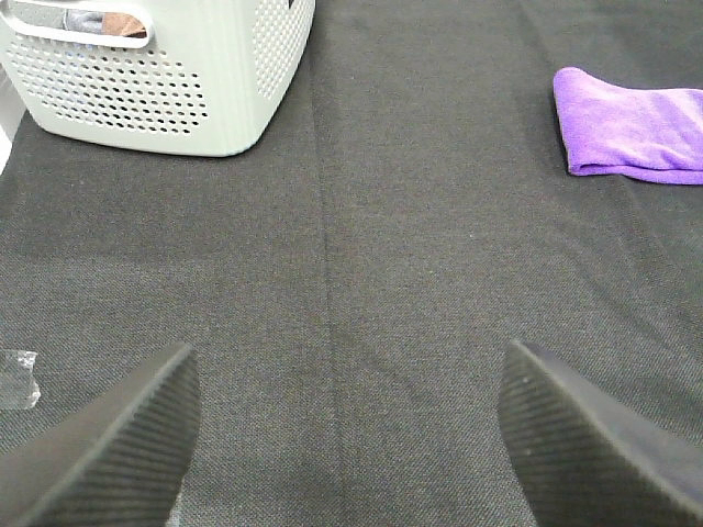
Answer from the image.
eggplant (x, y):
not in frame
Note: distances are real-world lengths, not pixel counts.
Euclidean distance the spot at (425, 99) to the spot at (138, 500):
53 centimetres
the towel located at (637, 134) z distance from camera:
52 centimetres
